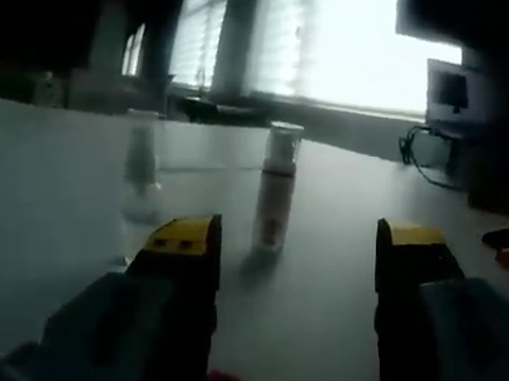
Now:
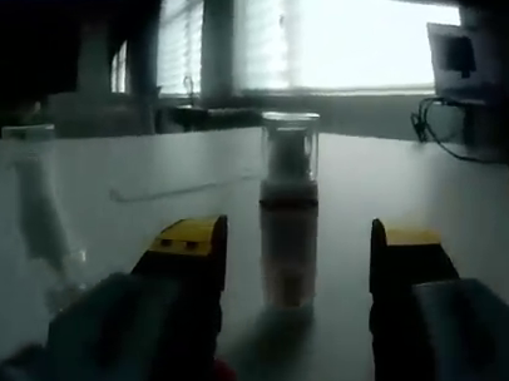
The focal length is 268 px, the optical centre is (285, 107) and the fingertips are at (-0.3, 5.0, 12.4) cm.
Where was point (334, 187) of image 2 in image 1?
[325, 194]
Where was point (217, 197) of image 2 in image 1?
[215, 184]
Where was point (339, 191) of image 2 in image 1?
[329, 198]
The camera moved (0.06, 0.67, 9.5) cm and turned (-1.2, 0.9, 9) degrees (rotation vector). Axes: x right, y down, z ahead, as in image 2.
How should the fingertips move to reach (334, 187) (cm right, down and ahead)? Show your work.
Match in image 1: (325, 194)
Lens distortion: small
Without the rotation = (325, 194) rotated by (1.2, -0.9, -9) degrees = (333, 181)
Shift in y = 181 − 187 = -6 px, too small to triangulate
Depth by eye ≈ 37.4 cm
Right of the camera ≈ 7.1 cm
Down from the camera ≈ 11.7 cm
From the fingertips = (right, down, depth) − fingertips = (7.1, 11.7, 37.4) − (-0.3, 5.0, 12.4) = (7.4, 6.7, 25.0) cm
Is that point where the fingertips would close? no
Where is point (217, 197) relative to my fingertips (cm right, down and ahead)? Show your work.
Match in image 1: (215, 184)
Lens distortion: small
Without the rotation = (215, 184) rotated by (1.2, -0.9, -9) degrees = (223, 189)
Shift in y = 189 − 197 = -8 px, too small to triangulate
Depth by eye ≈ 33.0 cm
Right of the camera ≈ -8.9 cm
Down from the camera ≈ 11.8 cm
From the fingertips = (right, down, depth) − fingertips = (-8.9, 11.8, 33.0) − (-0.3, 5.0, 12.4) = (-8.6, 6.8, 20.6) cm
Is that point where the fingertips would close? no
